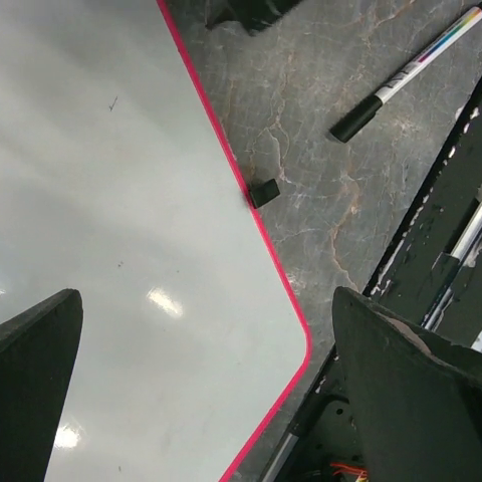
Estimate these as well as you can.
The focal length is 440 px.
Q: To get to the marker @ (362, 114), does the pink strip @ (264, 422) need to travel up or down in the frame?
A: up
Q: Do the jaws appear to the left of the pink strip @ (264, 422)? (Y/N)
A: Y
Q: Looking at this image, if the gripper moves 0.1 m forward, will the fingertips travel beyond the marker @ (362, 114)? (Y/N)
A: N
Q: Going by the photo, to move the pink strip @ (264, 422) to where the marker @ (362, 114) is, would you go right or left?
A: right
